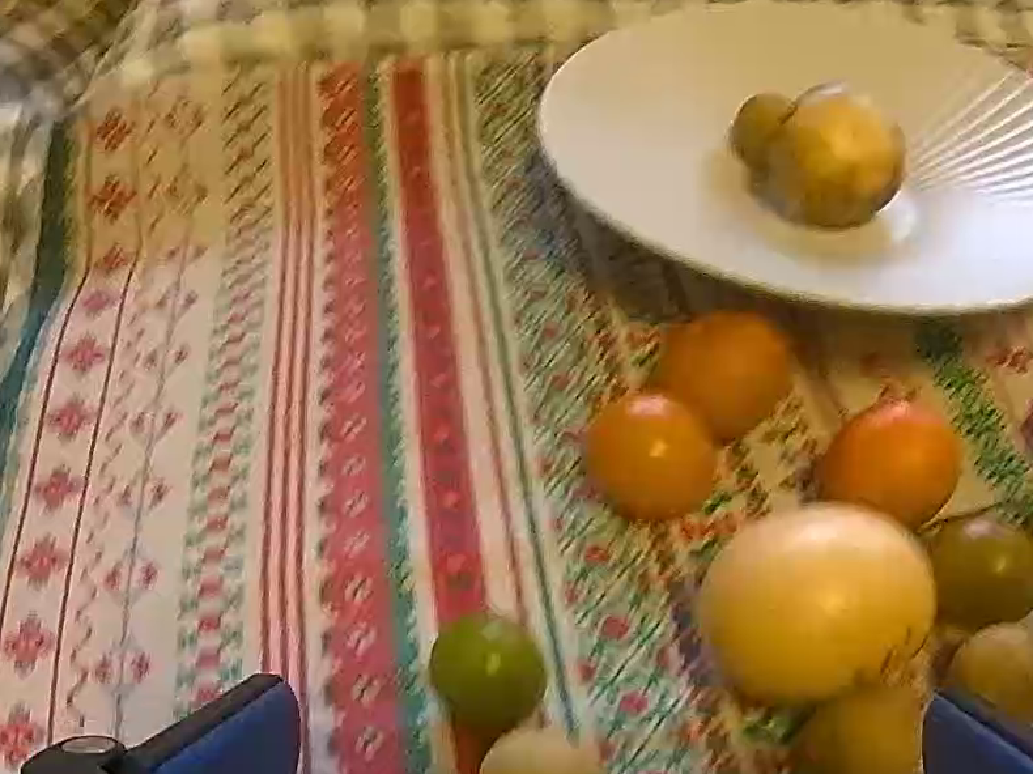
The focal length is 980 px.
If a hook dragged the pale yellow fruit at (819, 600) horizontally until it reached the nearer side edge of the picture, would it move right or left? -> right
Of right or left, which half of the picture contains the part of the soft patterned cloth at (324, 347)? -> left
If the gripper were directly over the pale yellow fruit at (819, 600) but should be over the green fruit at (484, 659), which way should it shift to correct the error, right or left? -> left
